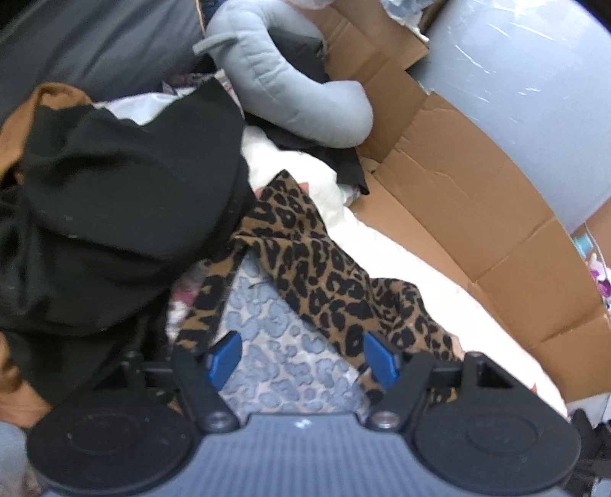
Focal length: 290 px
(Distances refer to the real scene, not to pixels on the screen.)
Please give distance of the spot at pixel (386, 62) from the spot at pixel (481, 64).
160 millimeters
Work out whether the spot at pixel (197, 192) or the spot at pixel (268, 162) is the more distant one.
the spot at pixel (268, 162)
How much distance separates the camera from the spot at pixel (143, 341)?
167 millimeters
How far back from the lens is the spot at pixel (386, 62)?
352 millimeters
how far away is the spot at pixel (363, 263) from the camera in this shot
355 millimeters
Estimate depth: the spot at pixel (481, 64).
290 millimeters
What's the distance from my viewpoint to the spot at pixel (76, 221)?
120 millimeters
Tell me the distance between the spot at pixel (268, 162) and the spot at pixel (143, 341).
229 millimeters
